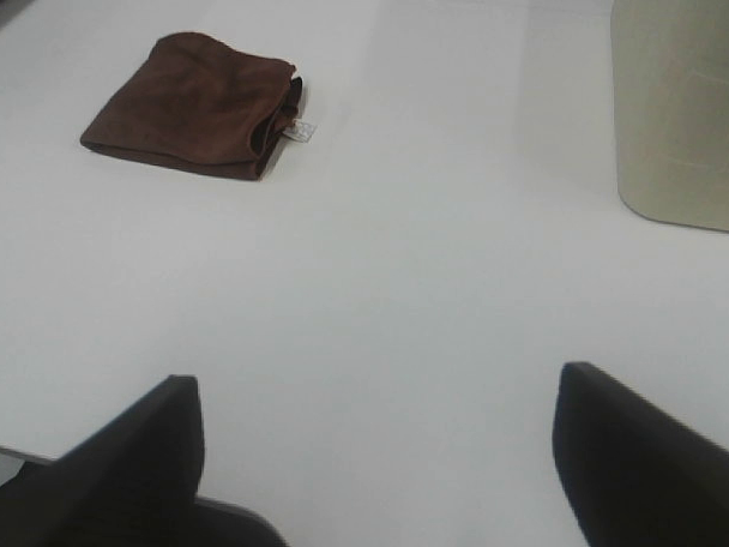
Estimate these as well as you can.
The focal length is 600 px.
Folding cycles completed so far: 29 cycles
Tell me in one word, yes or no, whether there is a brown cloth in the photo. Yes
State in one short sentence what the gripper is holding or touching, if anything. The gripper isn't holding or touching anything.
Guess how far pixel 176,366 is from the lens. Roughly 15.5 inches.
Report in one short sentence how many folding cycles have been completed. 29 folding cycles have been completed so far.
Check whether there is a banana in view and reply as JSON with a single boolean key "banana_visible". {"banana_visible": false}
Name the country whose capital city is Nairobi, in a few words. Kenya
